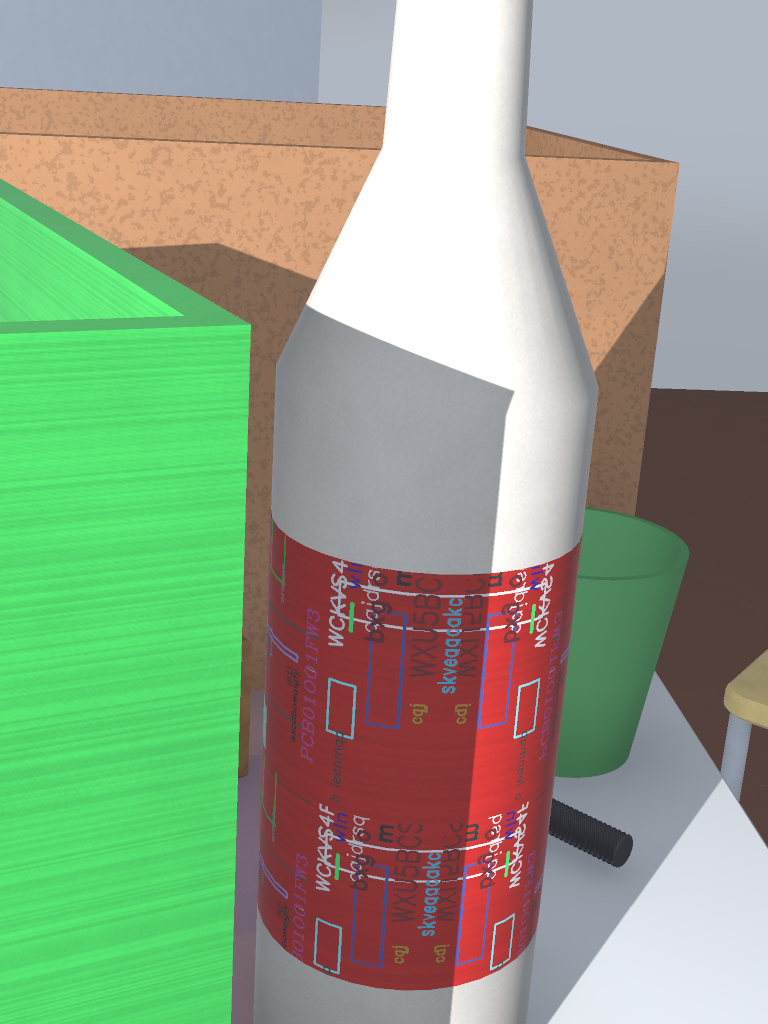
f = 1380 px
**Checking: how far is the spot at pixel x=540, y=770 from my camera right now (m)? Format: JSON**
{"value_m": 0.337}

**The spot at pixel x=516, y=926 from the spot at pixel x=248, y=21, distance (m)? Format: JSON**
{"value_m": 5.363}

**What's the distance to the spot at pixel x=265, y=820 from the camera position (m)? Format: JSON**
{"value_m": 0.352}

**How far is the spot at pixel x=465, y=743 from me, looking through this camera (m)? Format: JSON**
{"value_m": 0.318}

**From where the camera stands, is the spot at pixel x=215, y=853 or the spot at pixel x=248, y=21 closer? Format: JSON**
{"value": "spot at pixel x=215, y=853"}

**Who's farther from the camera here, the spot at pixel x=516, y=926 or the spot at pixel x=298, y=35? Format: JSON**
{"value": "spot at pixel x=298, y=35"}

